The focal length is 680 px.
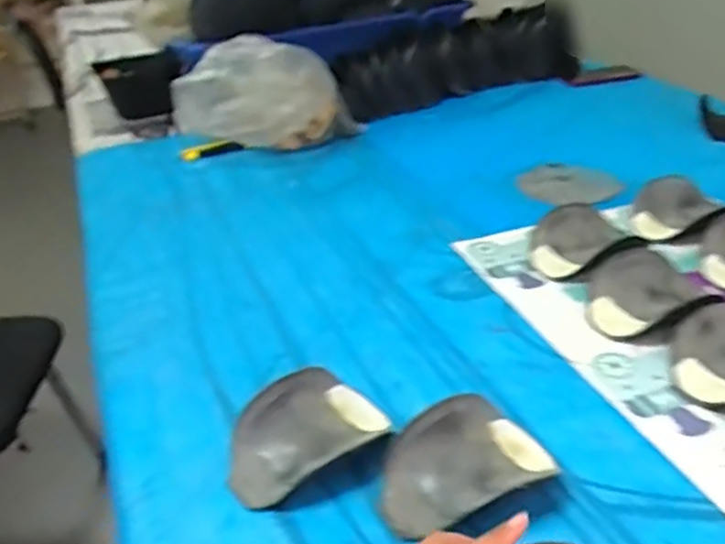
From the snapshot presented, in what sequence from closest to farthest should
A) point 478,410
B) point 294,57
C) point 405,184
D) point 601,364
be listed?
point 478,410, point 601,364, point 405,184, point 294,57

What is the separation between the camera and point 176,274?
910 mm

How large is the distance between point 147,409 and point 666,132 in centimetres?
110.1

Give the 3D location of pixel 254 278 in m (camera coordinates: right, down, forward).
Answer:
(-0.144, 0.009, 0.900)

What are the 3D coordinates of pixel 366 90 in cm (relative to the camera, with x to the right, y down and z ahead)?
(0.9, -38.7, 145.5)

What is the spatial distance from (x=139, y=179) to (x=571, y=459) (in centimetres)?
89.0

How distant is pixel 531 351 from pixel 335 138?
0.772 m

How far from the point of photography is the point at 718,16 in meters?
1.824

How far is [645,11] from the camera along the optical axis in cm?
184.2

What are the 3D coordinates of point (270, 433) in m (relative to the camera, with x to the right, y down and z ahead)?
(-0.080, 0.141, 0.592)

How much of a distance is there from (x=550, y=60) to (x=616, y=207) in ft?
2.870

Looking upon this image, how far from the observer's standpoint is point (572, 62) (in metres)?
1.770

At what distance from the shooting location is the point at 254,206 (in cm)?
109.4

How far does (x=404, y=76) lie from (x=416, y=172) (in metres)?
0.386

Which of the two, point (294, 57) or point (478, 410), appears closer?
point (478, 410)

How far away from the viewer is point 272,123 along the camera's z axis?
1.226 metres

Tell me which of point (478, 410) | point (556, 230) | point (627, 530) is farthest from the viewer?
point (556, 230)

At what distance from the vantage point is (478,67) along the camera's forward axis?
164.1cm

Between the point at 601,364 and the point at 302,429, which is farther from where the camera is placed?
the point at 601,364

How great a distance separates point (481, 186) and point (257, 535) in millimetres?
733

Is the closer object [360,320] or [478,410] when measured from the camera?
[478,410]

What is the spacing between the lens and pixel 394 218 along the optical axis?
1035 millimetres

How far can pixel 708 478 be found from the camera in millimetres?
554
